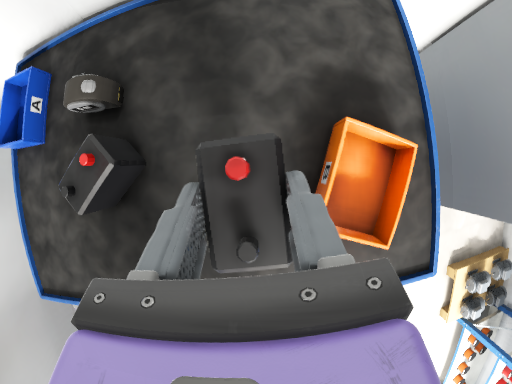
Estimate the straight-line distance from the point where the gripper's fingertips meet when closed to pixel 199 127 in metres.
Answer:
0.169

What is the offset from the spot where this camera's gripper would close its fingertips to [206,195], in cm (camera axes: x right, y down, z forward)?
(-2.2, -0.1, -1.3)

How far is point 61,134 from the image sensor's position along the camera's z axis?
0.298 m

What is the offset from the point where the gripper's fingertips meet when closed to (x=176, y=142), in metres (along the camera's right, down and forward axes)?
(-0.091, -0.063, 0.138)

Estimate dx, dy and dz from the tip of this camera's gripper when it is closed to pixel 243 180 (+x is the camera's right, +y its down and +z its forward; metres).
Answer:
(0.000, -0.009, -0.015)

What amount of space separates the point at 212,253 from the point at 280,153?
0.071 metres

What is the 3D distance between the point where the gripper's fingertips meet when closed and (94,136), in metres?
0.185

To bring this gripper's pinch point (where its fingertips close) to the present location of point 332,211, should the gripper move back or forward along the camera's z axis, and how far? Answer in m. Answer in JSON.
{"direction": "forward", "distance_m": 0.133}

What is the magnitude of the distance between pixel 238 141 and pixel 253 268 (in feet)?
0.244

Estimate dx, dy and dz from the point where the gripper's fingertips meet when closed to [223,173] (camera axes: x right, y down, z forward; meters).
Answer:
(-0.012, -0.013, -0.015)

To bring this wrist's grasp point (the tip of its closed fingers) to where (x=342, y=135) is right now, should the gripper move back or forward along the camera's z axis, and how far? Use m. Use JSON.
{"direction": "forward", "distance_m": 0.081}

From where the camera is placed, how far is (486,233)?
121.9 centimetres

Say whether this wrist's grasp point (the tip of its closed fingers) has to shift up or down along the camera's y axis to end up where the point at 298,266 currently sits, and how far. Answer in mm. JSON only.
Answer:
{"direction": "down", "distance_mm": 31}

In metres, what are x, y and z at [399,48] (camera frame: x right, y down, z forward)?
(0.198, -0.198, 0.266)

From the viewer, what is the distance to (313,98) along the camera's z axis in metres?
0.280

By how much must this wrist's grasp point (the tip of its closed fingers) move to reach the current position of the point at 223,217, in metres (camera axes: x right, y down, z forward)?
(-0.012, 0.012, -0.013)

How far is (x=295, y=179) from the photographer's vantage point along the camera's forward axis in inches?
5.26

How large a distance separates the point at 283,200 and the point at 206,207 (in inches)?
1.73

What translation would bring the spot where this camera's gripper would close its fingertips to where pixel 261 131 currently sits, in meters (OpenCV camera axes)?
(0.013, -0.073, 0.133)

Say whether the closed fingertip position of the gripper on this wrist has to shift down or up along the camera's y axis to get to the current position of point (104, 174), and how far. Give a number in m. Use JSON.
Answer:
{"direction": "up", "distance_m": 0.020}
